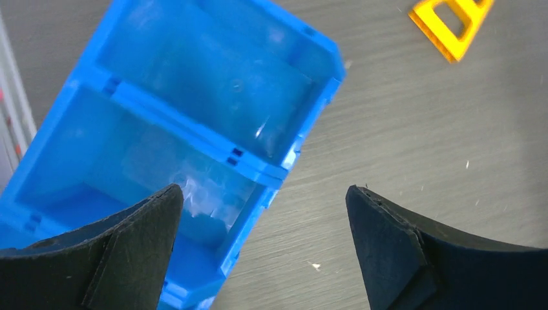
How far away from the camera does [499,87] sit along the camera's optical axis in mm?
422

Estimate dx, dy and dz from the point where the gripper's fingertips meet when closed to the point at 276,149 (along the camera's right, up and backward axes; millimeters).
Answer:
(7, 27, -243)

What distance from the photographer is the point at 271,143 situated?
392 mm

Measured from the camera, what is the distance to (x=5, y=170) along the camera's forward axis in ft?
1.257

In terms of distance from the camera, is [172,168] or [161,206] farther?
[172,168]

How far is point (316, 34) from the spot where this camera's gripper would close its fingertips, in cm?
19.7

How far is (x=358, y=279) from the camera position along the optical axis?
1.384 feet

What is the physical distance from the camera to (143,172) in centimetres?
37.7

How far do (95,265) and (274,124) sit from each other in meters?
0.330

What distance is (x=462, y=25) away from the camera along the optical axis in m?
0.408

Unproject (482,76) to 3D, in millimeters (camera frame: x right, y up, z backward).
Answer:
(316, 120, -418)

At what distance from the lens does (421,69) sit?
408mm

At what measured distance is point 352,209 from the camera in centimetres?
13.8

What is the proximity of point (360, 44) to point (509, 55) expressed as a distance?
0.771ft

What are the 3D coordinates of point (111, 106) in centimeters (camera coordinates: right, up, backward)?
(-19.1, 5.8, -32.6)

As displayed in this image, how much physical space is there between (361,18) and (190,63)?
24.9 centimetres

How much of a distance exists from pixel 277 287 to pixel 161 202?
34.6 cm

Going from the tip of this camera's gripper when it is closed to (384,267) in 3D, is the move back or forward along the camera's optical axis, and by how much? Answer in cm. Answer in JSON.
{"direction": "back", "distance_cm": 4.7}

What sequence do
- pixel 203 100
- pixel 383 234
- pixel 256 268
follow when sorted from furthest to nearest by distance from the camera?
pixel 256 268, pixel 203 100, pixel 383 234

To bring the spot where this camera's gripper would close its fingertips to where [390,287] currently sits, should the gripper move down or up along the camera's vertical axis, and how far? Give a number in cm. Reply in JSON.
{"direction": "down", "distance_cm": 2.8}

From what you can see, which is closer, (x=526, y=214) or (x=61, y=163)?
(x=61, y=163)

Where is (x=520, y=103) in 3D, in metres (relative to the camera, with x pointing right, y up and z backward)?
(0.382, 0.082, -0.427)

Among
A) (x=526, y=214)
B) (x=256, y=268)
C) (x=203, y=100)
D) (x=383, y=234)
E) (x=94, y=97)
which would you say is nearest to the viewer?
(x=383, y=234)

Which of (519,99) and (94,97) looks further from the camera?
(519,99)

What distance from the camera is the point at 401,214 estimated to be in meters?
0.099

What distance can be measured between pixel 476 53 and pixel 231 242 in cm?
44.8

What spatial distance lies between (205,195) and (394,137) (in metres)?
0.287
